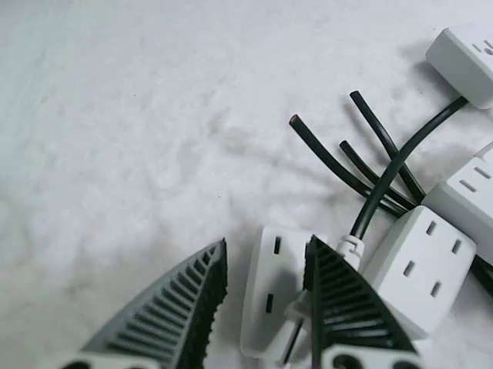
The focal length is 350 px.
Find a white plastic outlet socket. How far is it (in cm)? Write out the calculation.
Pixel: (274, 284)
Edge pixels: (247, 287), (295, 297)
Apparent size = √((295 - 247)² + (297 - 287)²) = 49 px
Real size ≈ 1.8 cm
Depth = focal length · real size / apparent size = 350 · 1.8 / 49 = 12.9 cm
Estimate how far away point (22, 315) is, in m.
0.13
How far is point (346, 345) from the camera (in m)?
0.08
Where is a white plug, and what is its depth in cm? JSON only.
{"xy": [461, 51], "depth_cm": 17.5}
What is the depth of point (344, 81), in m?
0.17
